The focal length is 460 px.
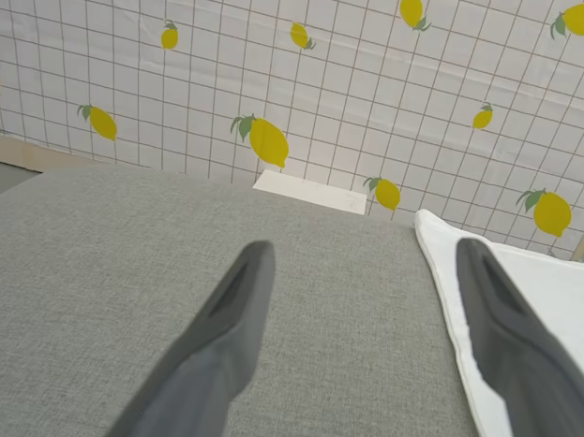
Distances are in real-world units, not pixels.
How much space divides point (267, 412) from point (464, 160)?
752mm

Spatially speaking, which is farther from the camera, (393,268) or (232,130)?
(232,130)

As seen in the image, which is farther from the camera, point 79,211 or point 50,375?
point 79,211

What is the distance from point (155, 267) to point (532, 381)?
0.930 ft

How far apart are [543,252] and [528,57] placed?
40.4 cm

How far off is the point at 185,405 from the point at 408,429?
0.607 feet

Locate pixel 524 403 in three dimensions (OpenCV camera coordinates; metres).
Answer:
(0.037, 0.030, 0.069)

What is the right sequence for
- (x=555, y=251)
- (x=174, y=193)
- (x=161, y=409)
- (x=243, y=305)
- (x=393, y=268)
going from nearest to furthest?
(x=161, y=409) < (x=243, y=305) < (x=393, y=268) < (x=174, y=193) < (x=555, y=251)

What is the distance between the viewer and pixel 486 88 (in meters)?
0.791

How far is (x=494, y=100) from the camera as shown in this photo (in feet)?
2.615

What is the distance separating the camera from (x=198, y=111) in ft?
3.059

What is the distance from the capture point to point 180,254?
0.335 metres

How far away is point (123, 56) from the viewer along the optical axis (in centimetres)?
90.8

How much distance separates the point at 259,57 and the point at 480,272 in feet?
2.713

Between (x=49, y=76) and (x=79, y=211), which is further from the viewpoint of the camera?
(x=49, y=76)

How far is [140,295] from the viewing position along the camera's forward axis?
0.964 feet

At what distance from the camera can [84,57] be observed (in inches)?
36.41

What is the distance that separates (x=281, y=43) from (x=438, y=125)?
1.065ft

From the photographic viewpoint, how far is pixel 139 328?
0.270 meters

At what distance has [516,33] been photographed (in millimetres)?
739

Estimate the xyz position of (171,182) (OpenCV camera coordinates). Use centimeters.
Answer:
(-11.1, -3.4, 44.1)

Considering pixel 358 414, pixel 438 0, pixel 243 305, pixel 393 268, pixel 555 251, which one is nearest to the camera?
pixel 243 305

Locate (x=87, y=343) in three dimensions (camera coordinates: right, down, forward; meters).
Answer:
(-0.109, 0.067, 0.258)
